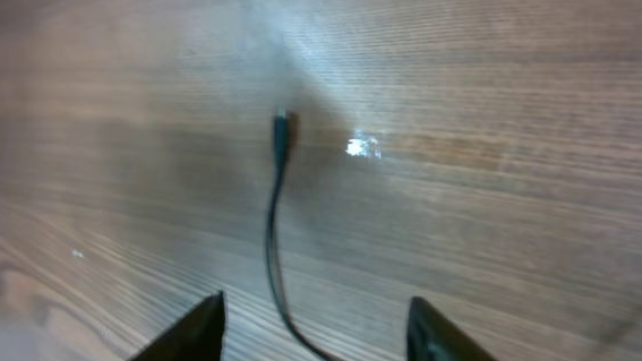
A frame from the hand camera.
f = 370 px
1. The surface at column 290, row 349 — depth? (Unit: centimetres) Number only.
26.9
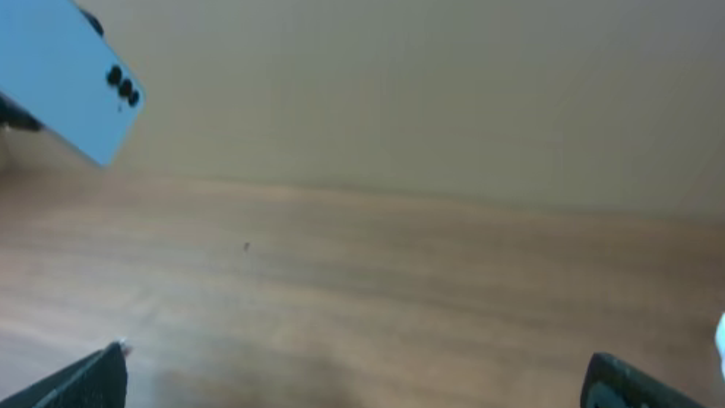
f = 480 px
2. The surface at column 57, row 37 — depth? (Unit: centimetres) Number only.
27.5
